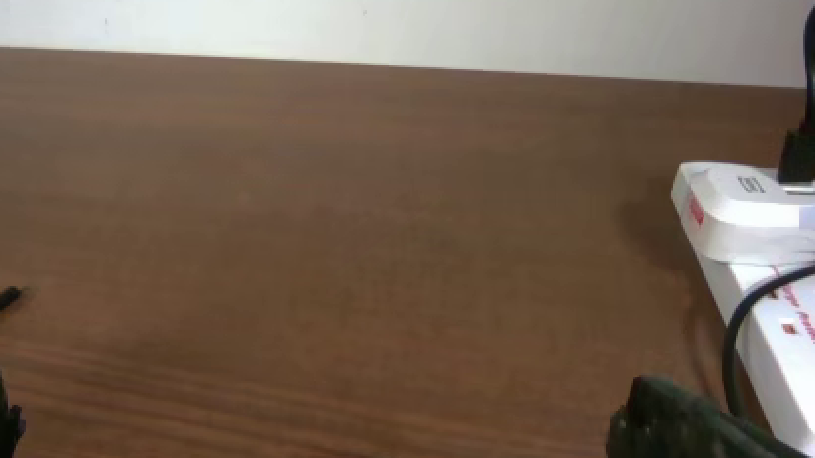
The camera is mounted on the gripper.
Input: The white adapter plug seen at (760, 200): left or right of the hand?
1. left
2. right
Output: 2
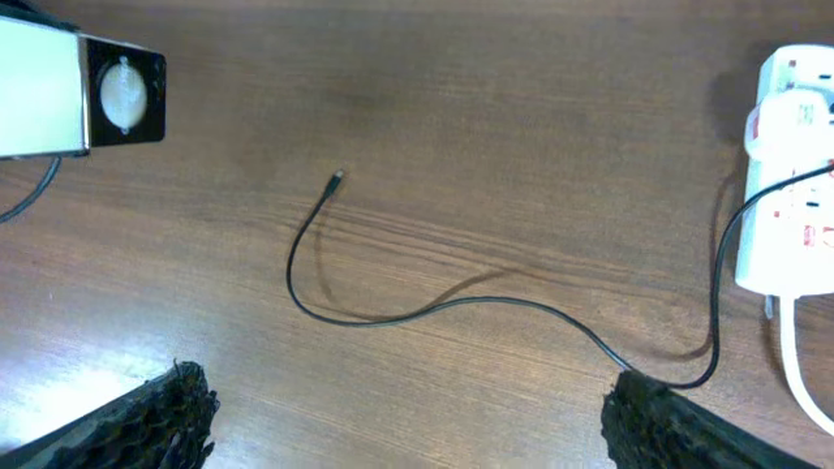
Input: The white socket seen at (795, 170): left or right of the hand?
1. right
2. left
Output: 1
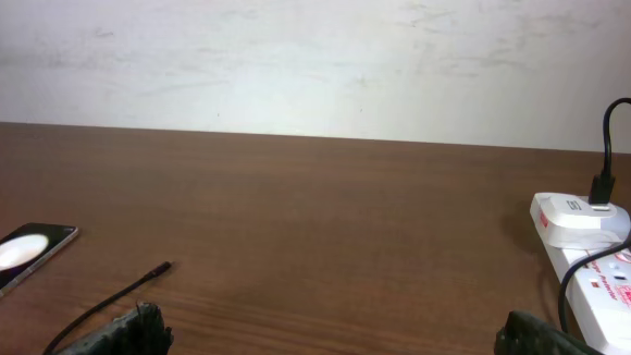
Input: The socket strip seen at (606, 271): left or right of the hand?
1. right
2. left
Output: 1
